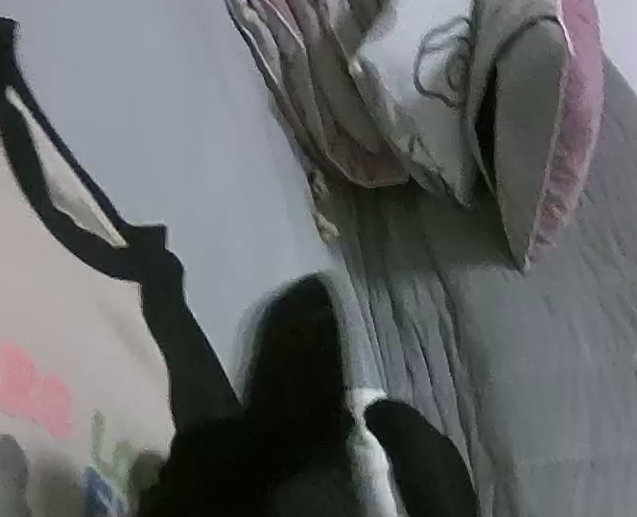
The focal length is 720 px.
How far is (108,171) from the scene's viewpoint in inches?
14.20

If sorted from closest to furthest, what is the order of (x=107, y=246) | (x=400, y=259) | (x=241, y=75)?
(x=107, y=246), (x=241, y=75), (x=400, y=259)

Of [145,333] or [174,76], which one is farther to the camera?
[174,76]

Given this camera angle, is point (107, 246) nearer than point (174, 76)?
Yes

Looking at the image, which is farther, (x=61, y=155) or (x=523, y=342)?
(x=523, y=342)

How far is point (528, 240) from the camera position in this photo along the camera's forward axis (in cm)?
102.7

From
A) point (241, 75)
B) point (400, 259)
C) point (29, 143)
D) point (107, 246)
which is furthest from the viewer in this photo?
point (400, 259)

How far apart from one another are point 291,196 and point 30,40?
546 mm

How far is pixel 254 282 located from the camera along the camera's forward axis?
0.57 metres

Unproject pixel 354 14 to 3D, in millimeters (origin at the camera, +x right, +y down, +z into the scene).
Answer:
(53, -340, 959)

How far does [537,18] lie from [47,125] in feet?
2.40

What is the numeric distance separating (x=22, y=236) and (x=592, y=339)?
920 mm

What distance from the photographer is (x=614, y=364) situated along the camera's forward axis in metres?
0.98

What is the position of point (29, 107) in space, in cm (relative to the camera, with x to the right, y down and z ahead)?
(-11.9, -6.7, 28.1)

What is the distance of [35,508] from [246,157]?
0.51m

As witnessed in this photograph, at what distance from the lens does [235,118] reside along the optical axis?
0.69 m

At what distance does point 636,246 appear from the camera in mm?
1108

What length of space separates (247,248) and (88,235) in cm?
28.3

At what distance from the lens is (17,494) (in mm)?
199

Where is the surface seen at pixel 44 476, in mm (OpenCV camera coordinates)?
(-90, 70, 216)

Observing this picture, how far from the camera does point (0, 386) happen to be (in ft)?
0.68

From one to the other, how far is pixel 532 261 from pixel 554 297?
0.07m

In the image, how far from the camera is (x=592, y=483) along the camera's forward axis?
0.86 meters
